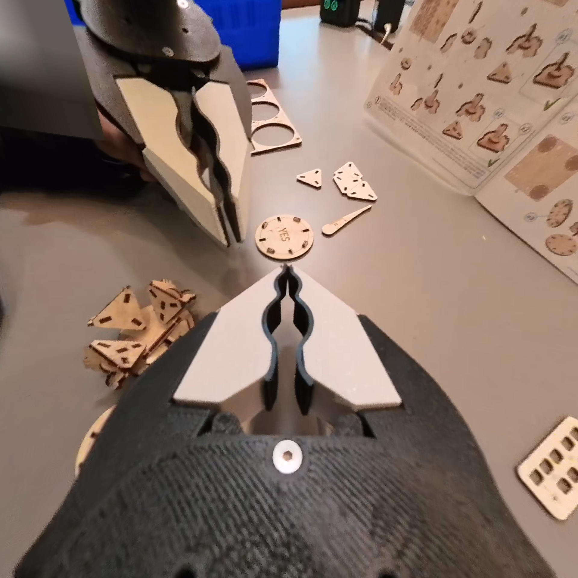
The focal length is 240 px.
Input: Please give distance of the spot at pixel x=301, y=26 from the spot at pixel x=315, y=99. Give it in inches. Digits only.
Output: 12.4
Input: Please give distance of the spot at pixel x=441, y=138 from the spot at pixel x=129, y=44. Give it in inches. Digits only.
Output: 10.8
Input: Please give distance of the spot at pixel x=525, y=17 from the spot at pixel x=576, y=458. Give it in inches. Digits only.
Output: 12.2
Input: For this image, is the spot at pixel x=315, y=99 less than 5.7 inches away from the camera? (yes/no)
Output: no
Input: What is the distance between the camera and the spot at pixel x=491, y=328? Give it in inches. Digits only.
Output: 7.0
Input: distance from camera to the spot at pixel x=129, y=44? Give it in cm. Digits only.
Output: 13.1
